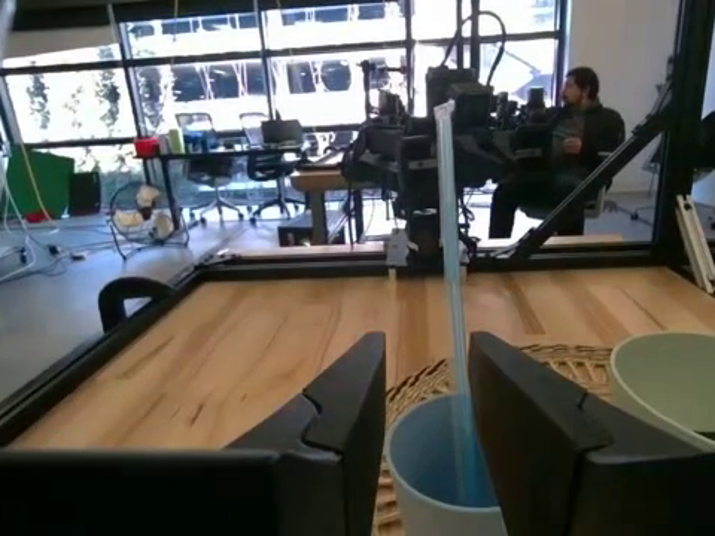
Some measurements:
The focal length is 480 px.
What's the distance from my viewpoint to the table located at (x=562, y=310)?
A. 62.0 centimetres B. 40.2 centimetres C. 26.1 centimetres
A. 62.0 centimetres
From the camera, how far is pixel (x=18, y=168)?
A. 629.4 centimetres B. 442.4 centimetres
B. 442.4 centimetres
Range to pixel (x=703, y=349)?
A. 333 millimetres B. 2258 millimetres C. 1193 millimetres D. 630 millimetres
A. 333 millimetres
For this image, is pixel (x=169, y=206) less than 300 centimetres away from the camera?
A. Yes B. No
B. No
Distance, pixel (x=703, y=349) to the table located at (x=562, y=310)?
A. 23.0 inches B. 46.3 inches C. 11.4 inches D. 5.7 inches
C. 11.4 inches
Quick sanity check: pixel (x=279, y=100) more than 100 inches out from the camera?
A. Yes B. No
A. Yes
